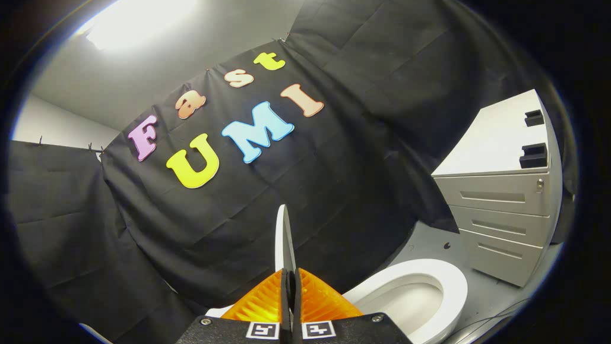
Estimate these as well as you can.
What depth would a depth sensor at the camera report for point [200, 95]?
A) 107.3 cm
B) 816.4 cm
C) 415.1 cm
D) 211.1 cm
A
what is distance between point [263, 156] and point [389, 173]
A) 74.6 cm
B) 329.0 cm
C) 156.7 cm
A
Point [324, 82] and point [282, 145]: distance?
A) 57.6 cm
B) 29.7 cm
A
